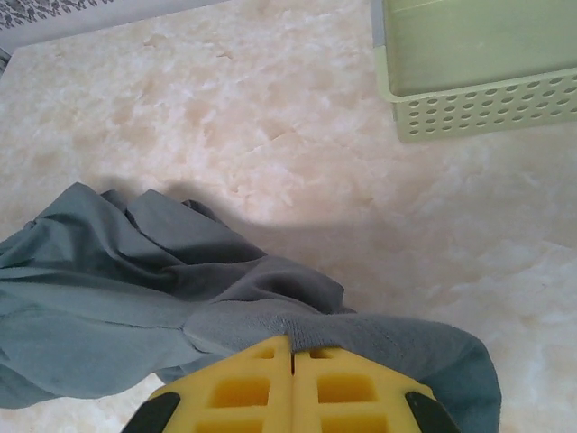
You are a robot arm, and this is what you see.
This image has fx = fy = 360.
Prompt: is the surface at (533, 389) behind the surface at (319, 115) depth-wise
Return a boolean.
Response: False

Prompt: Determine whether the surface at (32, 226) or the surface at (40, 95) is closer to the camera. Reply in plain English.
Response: The surface at (32, 226) is in front.

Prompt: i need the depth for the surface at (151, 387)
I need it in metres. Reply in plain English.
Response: Maybe 0.354 metres.

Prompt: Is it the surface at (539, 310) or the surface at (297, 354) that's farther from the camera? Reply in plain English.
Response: The more distant is the surface at (539, 310).

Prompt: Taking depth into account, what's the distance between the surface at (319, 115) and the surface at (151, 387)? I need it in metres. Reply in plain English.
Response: About 0.343 metres, straight-line.

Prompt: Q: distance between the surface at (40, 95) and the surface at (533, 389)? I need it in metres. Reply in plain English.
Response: I get 0.797 metres.

